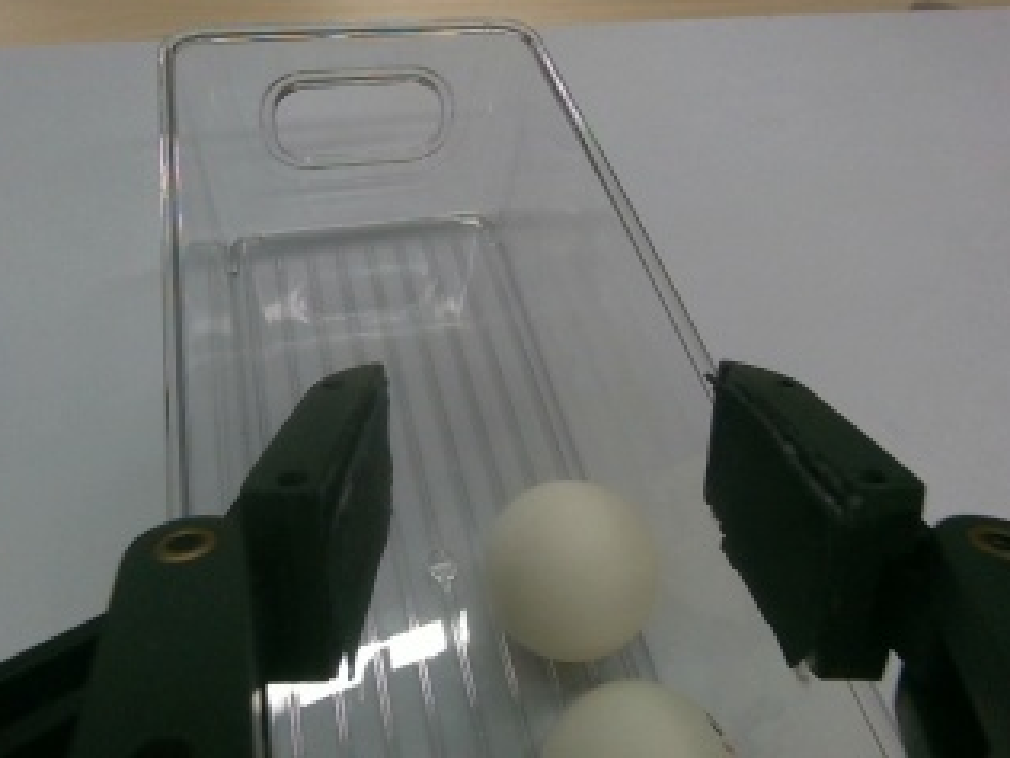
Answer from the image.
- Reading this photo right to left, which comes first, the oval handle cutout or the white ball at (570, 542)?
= the white ball
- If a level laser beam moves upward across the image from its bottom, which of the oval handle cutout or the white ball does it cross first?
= the white ball
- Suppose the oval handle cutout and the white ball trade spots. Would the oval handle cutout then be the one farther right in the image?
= yes
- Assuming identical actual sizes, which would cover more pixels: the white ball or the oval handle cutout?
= the white ball
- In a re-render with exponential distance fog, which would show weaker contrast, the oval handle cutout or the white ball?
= the oval handle cutout
